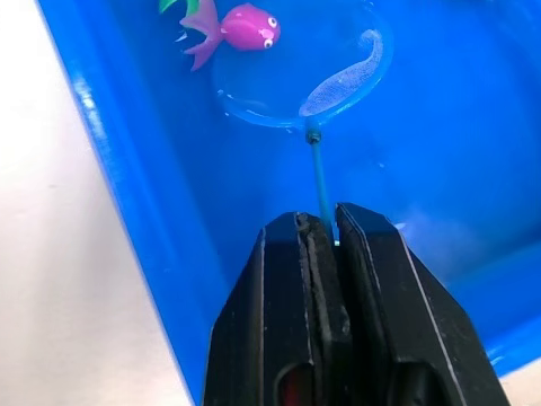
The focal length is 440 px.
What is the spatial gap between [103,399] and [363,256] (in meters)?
0.164

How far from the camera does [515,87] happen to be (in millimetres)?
197

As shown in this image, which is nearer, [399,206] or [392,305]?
[392,305]

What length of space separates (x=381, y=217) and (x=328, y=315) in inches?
1.00

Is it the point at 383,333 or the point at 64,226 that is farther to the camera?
the point at 64,226

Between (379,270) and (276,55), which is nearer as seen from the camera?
(379,270)

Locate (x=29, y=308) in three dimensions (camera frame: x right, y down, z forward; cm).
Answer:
(-10.4, 4.6, 19.5)

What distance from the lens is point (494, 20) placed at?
19.9 centimetres

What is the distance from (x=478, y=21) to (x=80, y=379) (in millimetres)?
239

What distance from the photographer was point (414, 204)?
185 mm

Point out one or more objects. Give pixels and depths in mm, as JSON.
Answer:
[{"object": "pink fish", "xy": [233, 27], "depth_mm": 170}]

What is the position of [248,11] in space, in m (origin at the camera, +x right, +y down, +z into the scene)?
(-0.008, -0.074, 0.169)

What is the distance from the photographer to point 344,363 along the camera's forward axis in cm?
6.0

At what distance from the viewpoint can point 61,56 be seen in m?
0.118

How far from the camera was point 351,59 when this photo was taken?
0.572ft

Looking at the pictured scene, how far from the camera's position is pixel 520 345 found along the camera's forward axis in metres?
0.109

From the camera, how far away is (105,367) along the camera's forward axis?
0.191m

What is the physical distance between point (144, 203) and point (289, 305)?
2.42 inches
